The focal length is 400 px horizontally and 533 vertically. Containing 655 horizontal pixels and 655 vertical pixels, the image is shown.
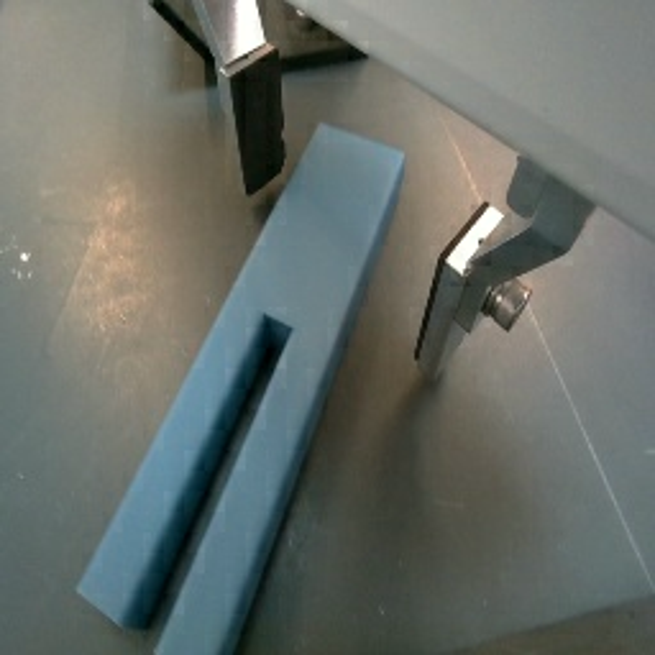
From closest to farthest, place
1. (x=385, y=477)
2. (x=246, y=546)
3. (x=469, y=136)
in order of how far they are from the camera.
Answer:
(x=246, y=546) → (x=385, y=477) → (x=469, y=136)

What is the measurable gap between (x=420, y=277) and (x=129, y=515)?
0.116m

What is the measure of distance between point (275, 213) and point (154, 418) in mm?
69

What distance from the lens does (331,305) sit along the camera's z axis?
13.3 centimetres

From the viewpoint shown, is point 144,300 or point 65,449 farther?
point 144,300

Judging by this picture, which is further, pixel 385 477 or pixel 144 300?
pixel 144 300

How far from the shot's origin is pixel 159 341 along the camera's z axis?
0.146 metres

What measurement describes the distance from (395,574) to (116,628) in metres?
0.078

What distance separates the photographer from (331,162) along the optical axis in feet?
0.526

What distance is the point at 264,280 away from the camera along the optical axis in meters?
0.138

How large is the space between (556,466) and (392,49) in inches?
4.23

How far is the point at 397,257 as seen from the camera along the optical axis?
6.29 inches

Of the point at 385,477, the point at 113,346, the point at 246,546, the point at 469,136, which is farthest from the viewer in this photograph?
the point at 469,136

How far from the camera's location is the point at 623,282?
0.501ft

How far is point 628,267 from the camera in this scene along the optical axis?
15.5cm

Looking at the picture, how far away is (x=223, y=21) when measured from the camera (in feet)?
0.430

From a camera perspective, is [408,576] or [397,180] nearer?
[408,576]

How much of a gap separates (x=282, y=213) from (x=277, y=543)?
0.086 metres

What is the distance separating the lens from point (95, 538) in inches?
4.66

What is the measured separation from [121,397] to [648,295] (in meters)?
0.196

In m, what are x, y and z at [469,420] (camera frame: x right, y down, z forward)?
(0.049, 0.023, 0.131)

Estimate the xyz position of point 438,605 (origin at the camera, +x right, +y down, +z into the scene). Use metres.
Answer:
(0.033, 0.058, 0.109)

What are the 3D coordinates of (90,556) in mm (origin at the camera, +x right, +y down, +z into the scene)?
(-68, 51, 116)
